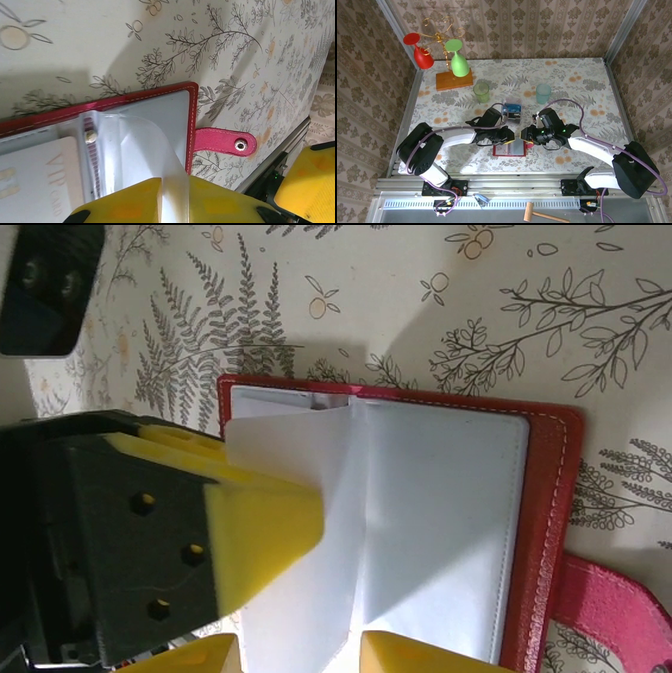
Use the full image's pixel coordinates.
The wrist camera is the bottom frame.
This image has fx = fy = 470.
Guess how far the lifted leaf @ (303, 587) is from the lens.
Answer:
about 6.1 inches
